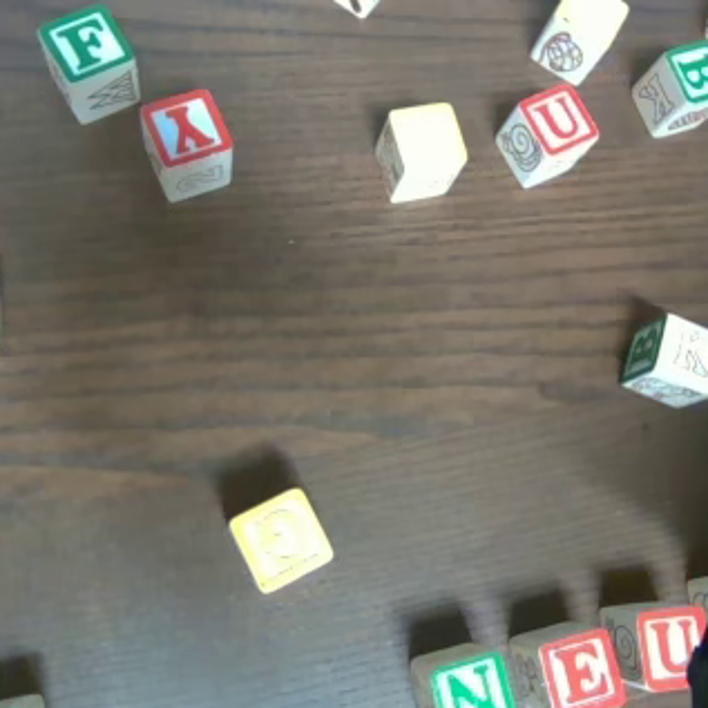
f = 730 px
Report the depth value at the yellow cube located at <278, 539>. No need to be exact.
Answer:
Roughly 27 centimetres from the viewpoint.
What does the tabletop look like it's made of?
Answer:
Dark wood, or a wood-look surface
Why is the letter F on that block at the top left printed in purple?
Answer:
It isn't purple; the F block at the top left has a green face.
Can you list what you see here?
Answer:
Scattered letter blocks on a dark brown surface, and part of something black at the right edge
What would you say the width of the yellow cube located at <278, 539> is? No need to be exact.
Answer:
About 3 centimetres, judging by the image.
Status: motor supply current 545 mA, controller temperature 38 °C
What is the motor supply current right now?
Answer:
The motor supply current is 545 mA.
